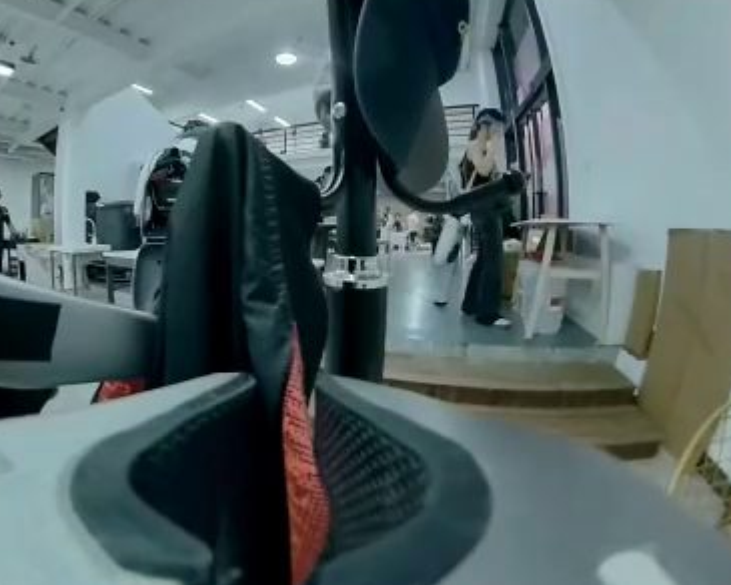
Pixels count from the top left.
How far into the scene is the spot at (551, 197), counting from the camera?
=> Estimated at 358.7 centimeters.
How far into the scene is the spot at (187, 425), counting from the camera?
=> Estimated at 6.7 centimeters.
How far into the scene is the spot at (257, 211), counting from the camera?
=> Estimated at 11.0 centimeters.
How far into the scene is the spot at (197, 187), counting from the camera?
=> Estimated at 10.4 centimeters.
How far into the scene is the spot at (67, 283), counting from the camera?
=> Estimated at 232.9 centimeters.
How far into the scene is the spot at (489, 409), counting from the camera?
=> Estimated at 162.5 centimeters.
